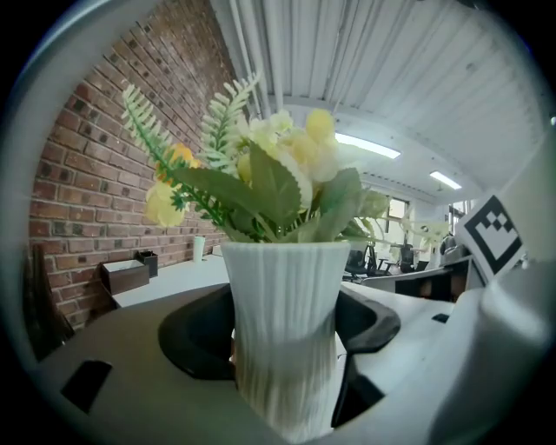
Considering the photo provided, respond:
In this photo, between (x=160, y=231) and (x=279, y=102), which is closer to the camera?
(x=160, y=231)

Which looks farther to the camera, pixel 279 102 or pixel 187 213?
pixel 279 102

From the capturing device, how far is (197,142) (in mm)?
776

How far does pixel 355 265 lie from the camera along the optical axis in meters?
2.577

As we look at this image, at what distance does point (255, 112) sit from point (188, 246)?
182.5 cm

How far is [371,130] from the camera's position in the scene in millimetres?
1585

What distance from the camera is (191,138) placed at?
0.705 meters

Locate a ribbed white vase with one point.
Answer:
[286,328]

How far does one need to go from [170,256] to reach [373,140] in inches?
118.32

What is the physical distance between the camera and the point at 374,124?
1461mm

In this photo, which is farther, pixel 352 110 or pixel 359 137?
pixel 359 137

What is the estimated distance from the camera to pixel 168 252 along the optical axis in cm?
69.4

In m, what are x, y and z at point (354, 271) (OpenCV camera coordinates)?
(1.583, 1.059, 2.466)

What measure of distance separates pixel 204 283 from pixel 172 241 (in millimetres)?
378

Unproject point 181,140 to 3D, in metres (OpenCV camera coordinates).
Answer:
(-0.618, -0.509, 0.625)

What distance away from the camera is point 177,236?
2.514 feet

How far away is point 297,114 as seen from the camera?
5.438ft

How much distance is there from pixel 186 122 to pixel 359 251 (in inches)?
134.91
